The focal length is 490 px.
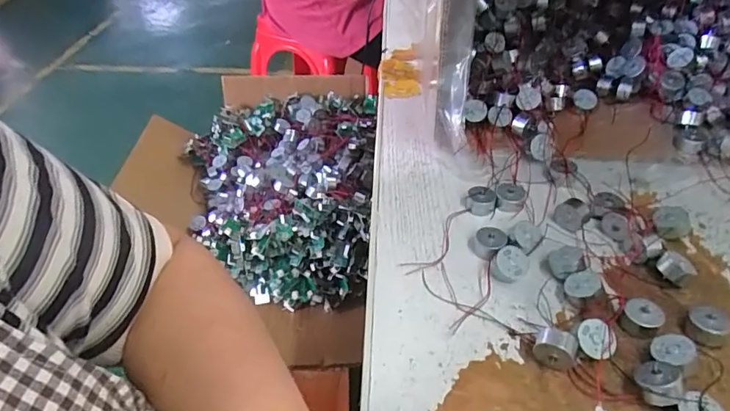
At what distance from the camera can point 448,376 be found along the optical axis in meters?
0.300

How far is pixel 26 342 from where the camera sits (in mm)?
194

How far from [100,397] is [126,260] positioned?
0.259 ft

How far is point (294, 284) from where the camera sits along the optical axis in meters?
0.565

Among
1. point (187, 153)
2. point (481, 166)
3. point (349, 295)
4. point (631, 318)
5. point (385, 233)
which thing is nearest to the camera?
point (631, 318)

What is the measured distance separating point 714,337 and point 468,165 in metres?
0.228

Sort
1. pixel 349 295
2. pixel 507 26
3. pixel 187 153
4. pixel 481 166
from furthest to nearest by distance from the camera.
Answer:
pixel 187 153
pixel 349 295
pixel 507 26
pixel 481 166

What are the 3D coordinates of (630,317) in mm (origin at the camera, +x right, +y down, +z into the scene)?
(172, 73, 318)

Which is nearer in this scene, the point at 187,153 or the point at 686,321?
the point at 686,321

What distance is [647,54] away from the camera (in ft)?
1.713

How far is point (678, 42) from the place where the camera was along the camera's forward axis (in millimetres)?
514

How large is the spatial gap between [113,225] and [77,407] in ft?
0.331

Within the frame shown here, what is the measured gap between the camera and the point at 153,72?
222.0cm

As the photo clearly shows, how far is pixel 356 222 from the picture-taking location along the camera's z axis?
0.563 m

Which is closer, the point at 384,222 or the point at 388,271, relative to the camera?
the point at 388,271

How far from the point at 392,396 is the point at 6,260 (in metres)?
0.208

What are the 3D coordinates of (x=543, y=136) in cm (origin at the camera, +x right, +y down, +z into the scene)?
(16.4, -6.3, 45.3)

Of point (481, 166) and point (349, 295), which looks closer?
point (481, 166)

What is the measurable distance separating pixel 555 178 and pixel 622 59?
197mm

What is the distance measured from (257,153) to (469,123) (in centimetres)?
41.0

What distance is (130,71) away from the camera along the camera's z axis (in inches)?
86.15

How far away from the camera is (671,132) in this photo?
476 millimetres

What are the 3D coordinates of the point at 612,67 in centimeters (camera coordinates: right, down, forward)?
(26.9, -15.0, 53.3)
